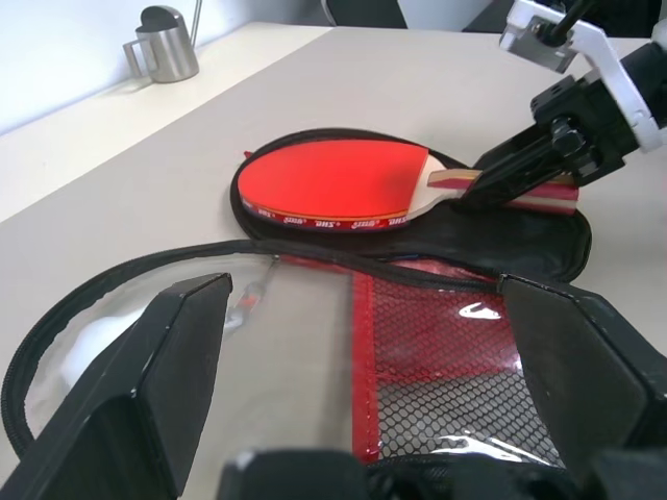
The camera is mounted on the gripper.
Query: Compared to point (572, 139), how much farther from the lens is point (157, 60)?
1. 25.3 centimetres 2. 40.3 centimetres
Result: 2
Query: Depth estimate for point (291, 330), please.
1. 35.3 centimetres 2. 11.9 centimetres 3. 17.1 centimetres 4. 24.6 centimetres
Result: 4
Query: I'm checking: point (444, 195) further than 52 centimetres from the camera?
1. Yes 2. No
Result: 2
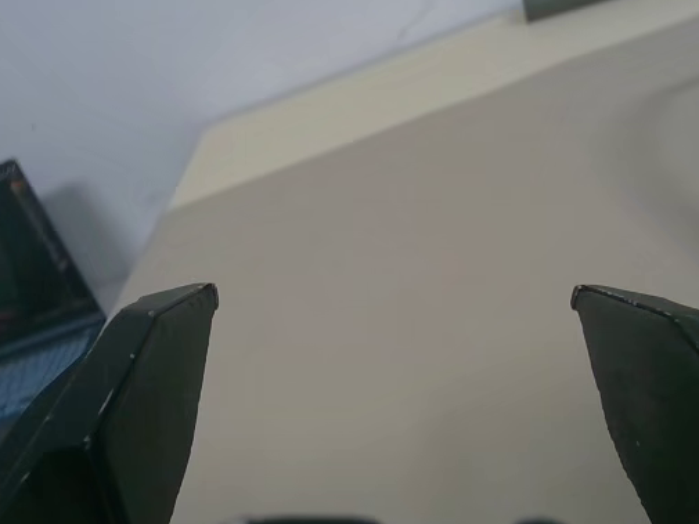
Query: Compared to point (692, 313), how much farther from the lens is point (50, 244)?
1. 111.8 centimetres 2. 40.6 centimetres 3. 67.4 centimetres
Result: 3
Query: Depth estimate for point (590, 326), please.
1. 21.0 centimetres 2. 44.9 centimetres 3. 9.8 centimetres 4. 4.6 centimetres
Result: 3
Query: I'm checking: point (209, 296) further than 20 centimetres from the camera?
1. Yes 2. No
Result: 2
